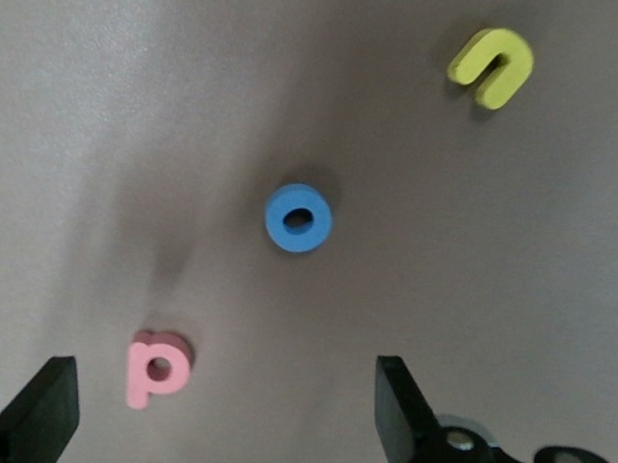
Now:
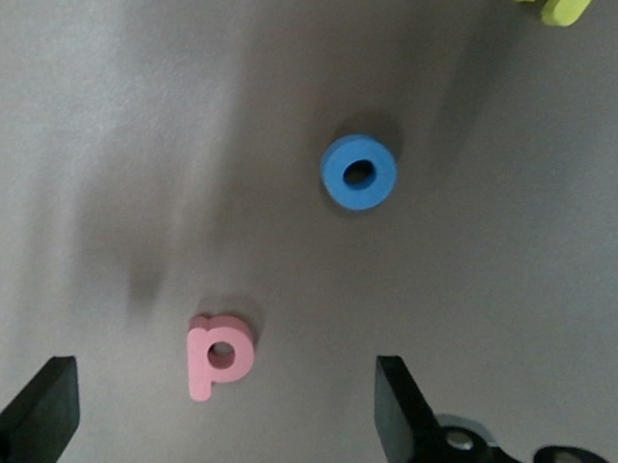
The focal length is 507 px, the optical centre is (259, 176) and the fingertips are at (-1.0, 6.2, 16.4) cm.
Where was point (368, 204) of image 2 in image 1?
[304, 247]
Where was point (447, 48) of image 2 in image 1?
[388, 117]
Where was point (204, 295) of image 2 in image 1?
[150, 312]
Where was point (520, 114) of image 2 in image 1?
[449, 181]
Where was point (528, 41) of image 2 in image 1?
[461, 118]
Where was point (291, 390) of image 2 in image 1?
[222, 407]
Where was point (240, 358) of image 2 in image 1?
[177, 373]
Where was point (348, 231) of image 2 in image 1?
[284, 270]
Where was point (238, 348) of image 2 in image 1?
[175, 364]
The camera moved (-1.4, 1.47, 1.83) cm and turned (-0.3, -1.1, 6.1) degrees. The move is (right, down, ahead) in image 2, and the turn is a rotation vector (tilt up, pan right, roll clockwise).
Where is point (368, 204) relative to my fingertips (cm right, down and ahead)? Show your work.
Match in image 1: (304, 247)
Lens distortion: small
With the camera's turn undone = (304, 247) rotated by (0.3, 1.1, -6.1) degrees = (321, 239)
Disparity in x = 321 − 368 = -47 px
Pixels from centre = 321 − 259 = 62 px
Depth = (focal length × move right − pixels from centre × move ahead) / disparity = (507 × (-1.4) − 62 × 1.83) / (-47) = (-709.8 − 113.46) / (-47) = -823.26 / (-47) = 17.5 cm
Right of the camera = (x − centre x) × depth / focal length = (368 − 259) × 17.5 / 507 = 3.8 cm
Down from the camera = (y − centre y) × depth / focal length = (204 − 176) × 17.5 / 507 = 1.0 cm
From the fingertips = (right, down, depth) − fingertips = (3.8, 1.0, 17.5) − (-1.0, 6.2, 16.4) = (4.8, -5.2, 1.1) cm
Between the fingers? no
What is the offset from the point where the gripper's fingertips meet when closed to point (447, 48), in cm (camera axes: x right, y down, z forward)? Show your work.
Match in image 1: (388, 117)
Lens distortion: small
With the camera's turn undone = (388, 117) rotated by (0.3, 1.1, -6.1) degrees = (391, 100)
Disparity in x = 391 − 447 = -56 px
Pixels from centre = 391 − 259 = 132 px
Depth = (focal length × move right − pixels from centre × move ahead) / disparity = (507 × (-1.4) − 132 × 1.83) / (-56) = (-709.8 − 241.56) / (-56) = -951.36 / (-56) = 17.0 cm
Right of the camera = (x − centre x) × depth / focal length = (447 − 259) × 17.0 / 507 = 6.3 cm
Down from the camera = (y − centre y) × depth / focal length = (48 − 176) × 17.0 / 507 = -4.3 cm
From the fingertips = (right, down, depth) − fingertips = (6.3, -4.3, 17.0) − (-1.0, 6.2, 16.4) = (7.3, -10.5, 0.6) cm
Between the fingers? no
